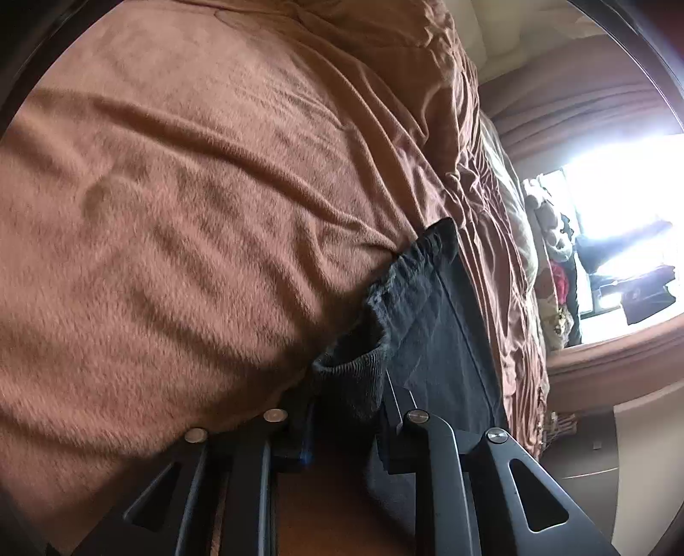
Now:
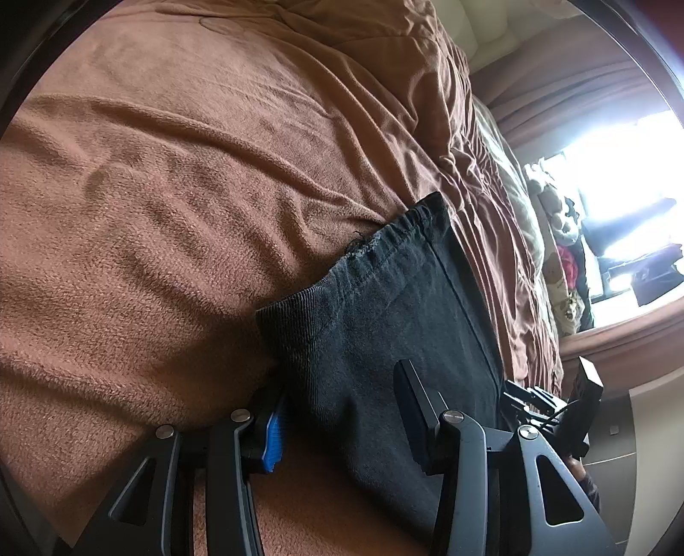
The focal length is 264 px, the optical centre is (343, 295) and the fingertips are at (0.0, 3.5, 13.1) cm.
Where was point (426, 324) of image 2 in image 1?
[431, 357]
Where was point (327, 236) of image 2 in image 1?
[341, 264]
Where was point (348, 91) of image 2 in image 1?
[363, 102]
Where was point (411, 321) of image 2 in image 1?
[421, 357]
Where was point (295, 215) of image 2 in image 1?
[311, 242]
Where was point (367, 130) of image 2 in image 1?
[380, 146]
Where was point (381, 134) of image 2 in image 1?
[394, 151]
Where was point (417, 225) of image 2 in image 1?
[427, 254]
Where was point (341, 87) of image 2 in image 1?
[357, 97]
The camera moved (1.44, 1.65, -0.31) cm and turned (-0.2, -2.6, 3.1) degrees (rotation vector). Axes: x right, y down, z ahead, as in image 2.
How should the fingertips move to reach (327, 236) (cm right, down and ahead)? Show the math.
In image 1: (341, 264)
Lens distortion: small
Corrected for the turn = (341, 264) rotated by (0.2, 2.6, -3.1) degrees = (351, 263)
Shift in y = 263 − 236 = 27 px
Pixels from centre = 263 − 295 = -32 px
Depth = (focal length × move down − pixels from centre × move ahead) / shift = (264 × 1.65 − (-32) × (-0.31)) / 27 = (435.6 − 9.92) / 27 = 425.68 / 27 = 15.8 cm
Right of the camera = (x − centre x) × depth / focal length = (327 − 343) × 15.8 / 264 = -1.0 cm
Down from the camera = (y − centre y) × depth / focal length = (236 − 295) × 15.8 / 264 = -3.5 cm
From the fingertips = (right, down, depth) − fingertips = (-1.0, -3.5, 15.8) − (0.0, 3.5, 13.1) = (-1.0, -7.0, 2.7) cm
Between the fingers? no
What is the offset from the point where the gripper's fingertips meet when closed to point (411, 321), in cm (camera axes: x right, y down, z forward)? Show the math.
In image 1: (421, 357)
Lens distortion: too large to triangulate
Depth by eye ≈ 17.8 cm
Right of the camera = (x − centre x) × depth / focal length = (411 − 343) × 17.8 / 264 = 4.6 cm
Down from the camera = (y − centre y) × depth / focal length = (321 − 295) × 17.8 / 264 = 1.8 cm
From the fingertips = (right, down, depth) − fingertips = (4.6, 1.8, 17.8) − (0.0, 3.5, 13.1) = (4.6, -1.7, 4.7) cm
Between the fingers? no
